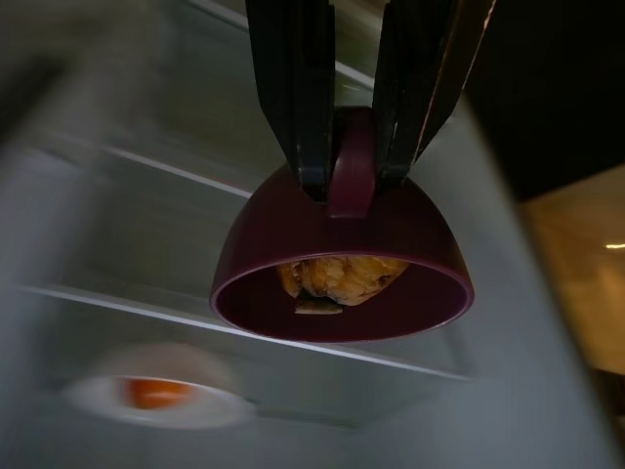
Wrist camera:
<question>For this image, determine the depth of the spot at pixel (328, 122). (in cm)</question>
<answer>Around 7.1 centimetres.</answer>
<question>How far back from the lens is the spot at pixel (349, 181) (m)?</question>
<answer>Around 0.084 metres.</answer>
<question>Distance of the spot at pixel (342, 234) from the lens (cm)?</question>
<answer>Around 9.1 centimetres.</answer>
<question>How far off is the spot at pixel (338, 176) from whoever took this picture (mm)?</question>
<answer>Around 83 millimetres.</answer>
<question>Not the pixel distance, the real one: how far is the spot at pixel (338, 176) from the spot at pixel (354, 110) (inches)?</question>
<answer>Around 0.6 inches.</answer>
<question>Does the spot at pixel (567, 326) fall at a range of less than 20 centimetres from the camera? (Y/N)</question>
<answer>N.</answer>
